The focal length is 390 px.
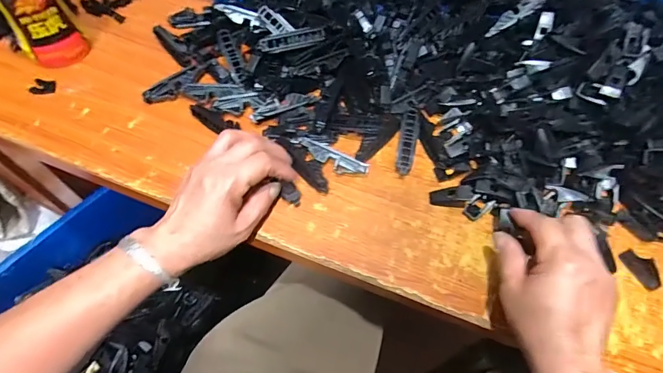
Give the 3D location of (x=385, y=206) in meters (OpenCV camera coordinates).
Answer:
(0.056, 0.020, 0.406)

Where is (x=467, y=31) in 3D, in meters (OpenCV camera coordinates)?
(0.174, -0.198, 0.499)

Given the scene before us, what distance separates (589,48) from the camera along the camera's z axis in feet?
1.379

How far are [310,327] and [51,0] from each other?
1.474 feet

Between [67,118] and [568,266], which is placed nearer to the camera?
[568,266]

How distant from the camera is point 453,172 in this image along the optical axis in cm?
42.7

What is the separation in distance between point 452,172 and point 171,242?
0.289 meters

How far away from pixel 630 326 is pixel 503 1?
15.58 inches

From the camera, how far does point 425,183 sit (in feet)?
1.392

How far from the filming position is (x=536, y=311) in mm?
292

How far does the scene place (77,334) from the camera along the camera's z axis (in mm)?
292

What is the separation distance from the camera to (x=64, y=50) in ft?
1.503

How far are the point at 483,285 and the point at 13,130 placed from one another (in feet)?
1.693

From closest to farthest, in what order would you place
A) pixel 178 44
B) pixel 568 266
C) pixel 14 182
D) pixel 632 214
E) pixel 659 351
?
pixel 568 266, pixel 659 351, pixel 632 214, pixel 178 44, pixel 14 182

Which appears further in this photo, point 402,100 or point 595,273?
point 402,100

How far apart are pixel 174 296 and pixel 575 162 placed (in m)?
0.642

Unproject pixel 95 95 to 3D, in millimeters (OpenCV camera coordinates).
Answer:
(-278, -108, 462)

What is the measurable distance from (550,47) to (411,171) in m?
0.216

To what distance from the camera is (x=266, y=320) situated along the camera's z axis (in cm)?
42.1

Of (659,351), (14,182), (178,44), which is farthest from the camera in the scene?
(14,182)

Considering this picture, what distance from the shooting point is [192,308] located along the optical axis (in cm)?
69.4

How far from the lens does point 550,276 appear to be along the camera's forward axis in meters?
0.291
